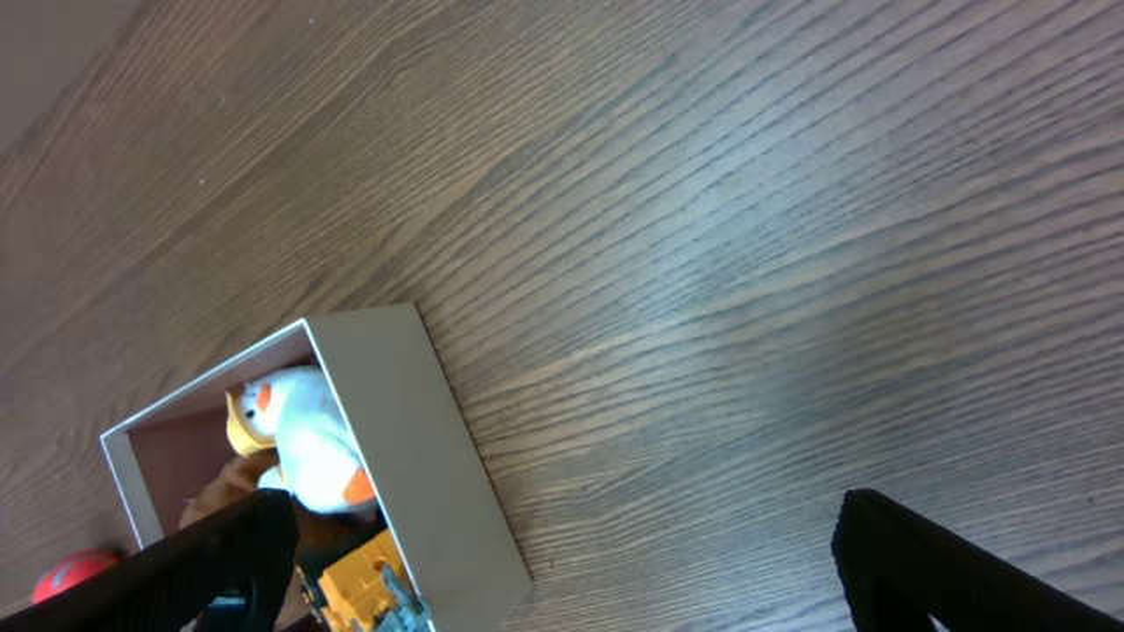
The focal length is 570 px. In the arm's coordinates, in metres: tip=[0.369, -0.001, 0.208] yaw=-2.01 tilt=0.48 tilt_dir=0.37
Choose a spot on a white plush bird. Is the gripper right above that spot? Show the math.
White plush bird: pixel (287, 415)
Spot straight below the gripper: (705, 340)
Gap right in the image: about -0.230 m
Gap up in the image: about -0.049 m
Image right, in the arm's axes = (cos(yaw), sin(yaw)) = (cos(-2.01), sin(-2.01)) = (-0.425, -0.905)
Image up, in the arm's axes = (-sin(yaw), cos(yaw)) = (0.905, -0.425)
Move = gap right * image right + gap up * image up = -0.230 * (-0.425, -0.905) + (-0.049) * (0.905, -0.425) = (0.053, 0.229) m
New position = tip + move = (0.369, -0.001) + (0.053, 0.229) = (0.422, 0.228) m
Length of the move = sqrt(0.053^2 + 0.229^2) = 0.235 m
Lined up (within 0.02 m)? 0.235 >= 0.02, so no
